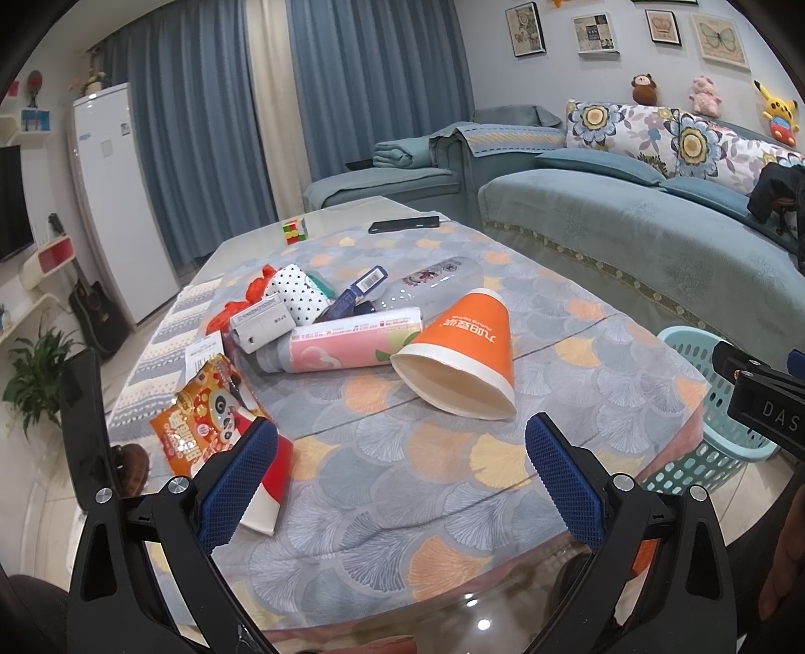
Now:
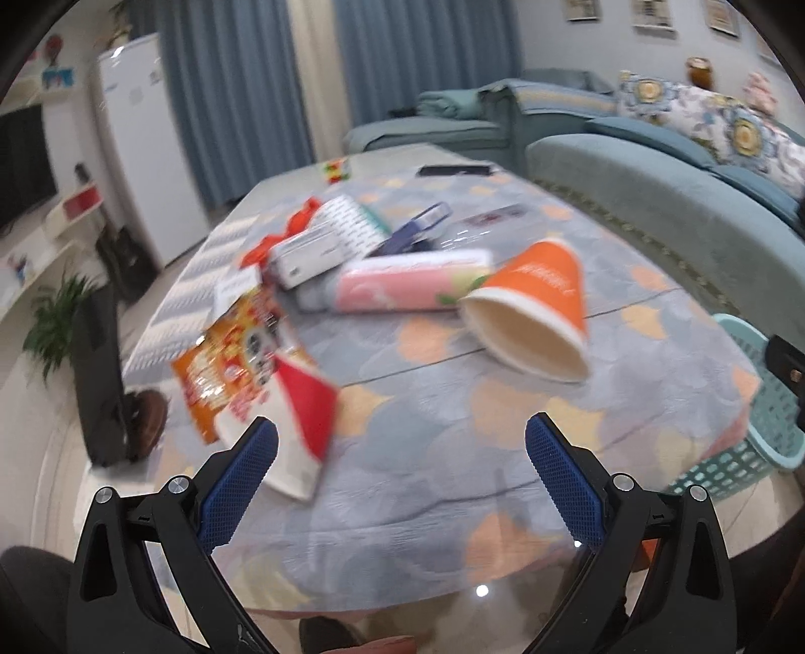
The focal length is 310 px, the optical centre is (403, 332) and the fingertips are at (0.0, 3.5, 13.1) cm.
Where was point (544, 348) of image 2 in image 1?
[470, 392]
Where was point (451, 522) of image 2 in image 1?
[392, 547]
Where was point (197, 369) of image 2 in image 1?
[173, 427]
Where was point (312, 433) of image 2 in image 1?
[270, 477]
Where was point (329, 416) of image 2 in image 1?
[286, 463]
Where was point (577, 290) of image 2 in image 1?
[504, 335]
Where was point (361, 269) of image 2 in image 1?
[309, 334]
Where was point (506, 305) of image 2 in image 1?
[430, 359]
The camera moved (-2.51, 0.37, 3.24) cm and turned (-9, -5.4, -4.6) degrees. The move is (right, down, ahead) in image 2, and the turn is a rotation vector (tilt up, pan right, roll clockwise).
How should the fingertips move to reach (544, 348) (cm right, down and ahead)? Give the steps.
In image 1: (470, 392)
Lens distortion: too large to triangulate
Estimated depth ≈ 18.6 cm
Right of the camera ≈ 9.2 cm
Down from the camera ≈ 1.0 cm
From the fingertips = (right, down, depth) - fingertips = (9.2, 1.0, 18.6) - (0.0, 3.5, 13.1) = (9.2, -2.5, 5.5) cm
Would the fingertips close on that exact spot? no
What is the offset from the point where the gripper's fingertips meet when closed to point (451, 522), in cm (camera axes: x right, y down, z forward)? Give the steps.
In image 1: (392, 547)
Lens distortion: too large to triangulate
Estimated depth ≈ 13.8 cm
Right of the camera ≈ 2.5 cm
Down from the camera ≈ 9.9 cm
From the fingertips = (right, down, depth) - fingertips = (2.5, 9.9, 13.8) - (0.0, 3.5, 13.1) = (2.5, 6.4, 0.7) cm
Would the fingertips close on that exact spot? no
